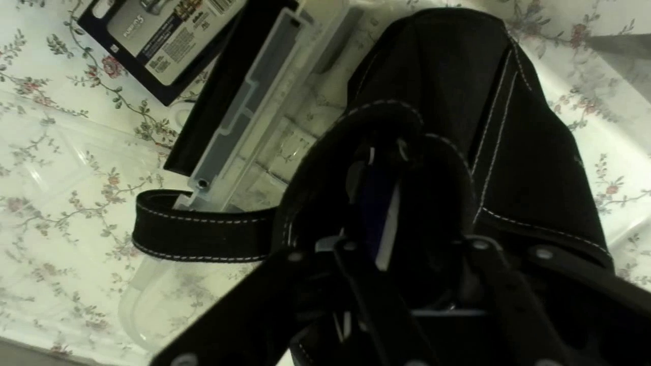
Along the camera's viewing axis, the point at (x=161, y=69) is 0.43 m out.
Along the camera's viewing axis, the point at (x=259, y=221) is 0.21 m out.
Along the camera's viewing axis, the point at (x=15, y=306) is 0.61 m out.
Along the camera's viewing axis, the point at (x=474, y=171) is 0.29 m out.
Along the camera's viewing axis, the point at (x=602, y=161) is 0.46 m out.
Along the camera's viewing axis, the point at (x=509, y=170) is 0.32 m out.
